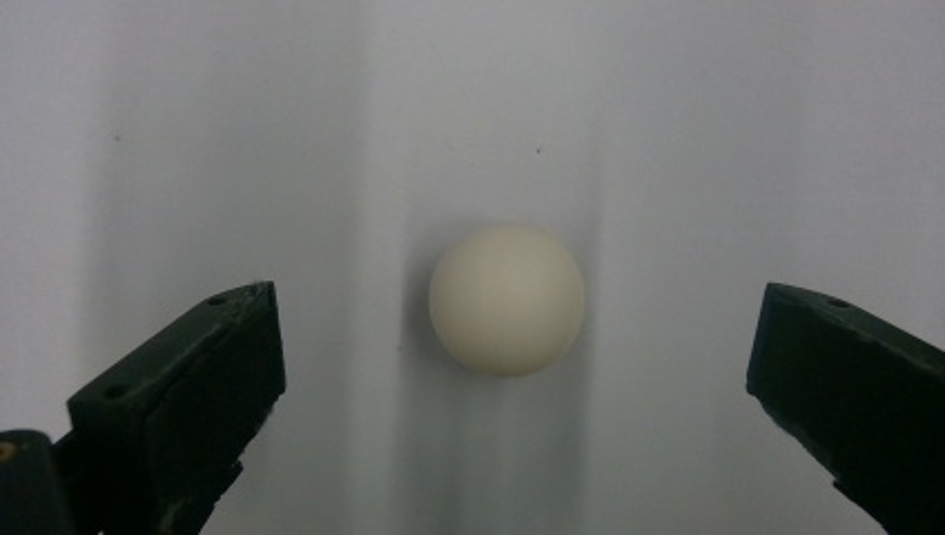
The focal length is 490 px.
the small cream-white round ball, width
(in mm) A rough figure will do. 40 mm
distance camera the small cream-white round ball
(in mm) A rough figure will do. 114 mm
